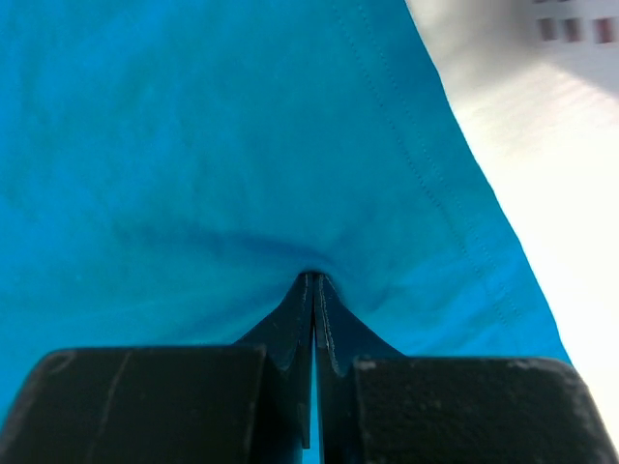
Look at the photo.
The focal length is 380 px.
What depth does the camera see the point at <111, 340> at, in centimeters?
Around 15.8 cm.

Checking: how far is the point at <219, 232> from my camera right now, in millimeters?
Maybe 139 mm.

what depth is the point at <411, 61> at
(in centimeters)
Its depth is about 12.4 cm.

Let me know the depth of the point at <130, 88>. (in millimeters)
Its depth is about 121 mm.

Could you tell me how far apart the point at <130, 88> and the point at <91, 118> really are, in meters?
I get 0.017 m.

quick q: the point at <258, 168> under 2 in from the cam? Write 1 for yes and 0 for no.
0

